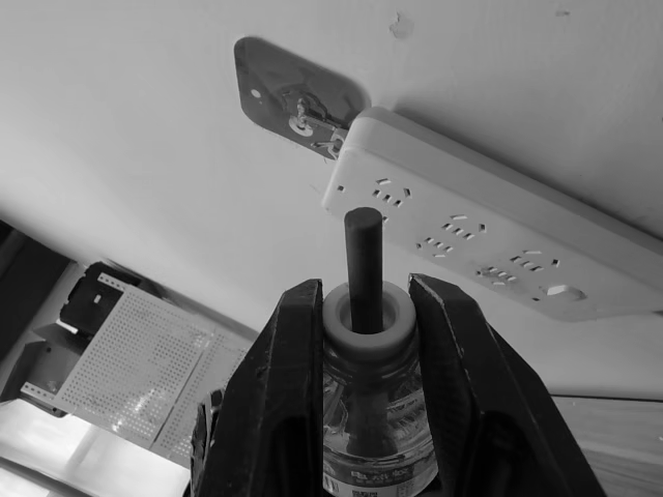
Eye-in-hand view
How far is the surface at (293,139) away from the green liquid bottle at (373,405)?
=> 6.8 inches.
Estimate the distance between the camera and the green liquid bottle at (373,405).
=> 3.4 inches.
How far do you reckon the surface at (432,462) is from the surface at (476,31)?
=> 5.3 inches.
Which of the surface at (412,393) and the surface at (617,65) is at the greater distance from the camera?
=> The surface at (617,65).
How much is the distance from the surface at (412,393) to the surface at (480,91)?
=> 5.0 inches.
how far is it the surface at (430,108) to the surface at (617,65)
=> 2.7 inches.
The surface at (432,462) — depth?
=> 3.7 inches.
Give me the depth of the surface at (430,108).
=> 6.9 inches.
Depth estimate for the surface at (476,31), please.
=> 5.5 inches.
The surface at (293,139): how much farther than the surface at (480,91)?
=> 2.7 inches.
